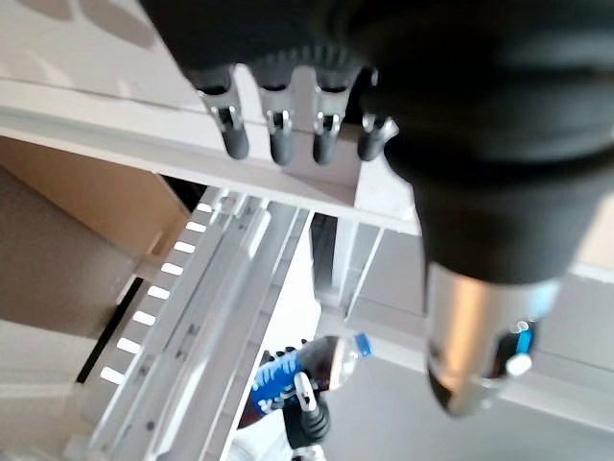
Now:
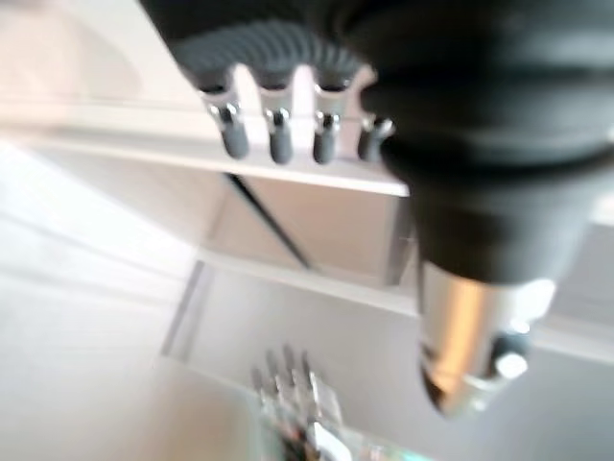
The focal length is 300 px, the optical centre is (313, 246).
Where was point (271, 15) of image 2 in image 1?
on the gripper
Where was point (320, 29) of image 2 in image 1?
on the gripper
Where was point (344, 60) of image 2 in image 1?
on the gripper
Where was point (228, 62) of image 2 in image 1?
on the gripper
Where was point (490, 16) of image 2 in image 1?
on the gripper
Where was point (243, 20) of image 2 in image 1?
on the gripper
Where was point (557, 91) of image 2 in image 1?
on the gripper
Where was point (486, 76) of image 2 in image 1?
on the gripper
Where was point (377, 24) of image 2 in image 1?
on the gripper
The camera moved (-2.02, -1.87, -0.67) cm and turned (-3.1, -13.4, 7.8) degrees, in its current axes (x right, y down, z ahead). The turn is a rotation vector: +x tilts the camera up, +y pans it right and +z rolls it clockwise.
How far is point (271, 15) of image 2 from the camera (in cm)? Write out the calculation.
Match in image 1: it moves with the camera, so can't triangulate
Depth by eye ~ 6.8 cm
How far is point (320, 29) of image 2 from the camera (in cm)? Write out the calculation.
Match in image 1: it moves with the camera, so can't triangulate
Depth by eye ~ 6.5 cm
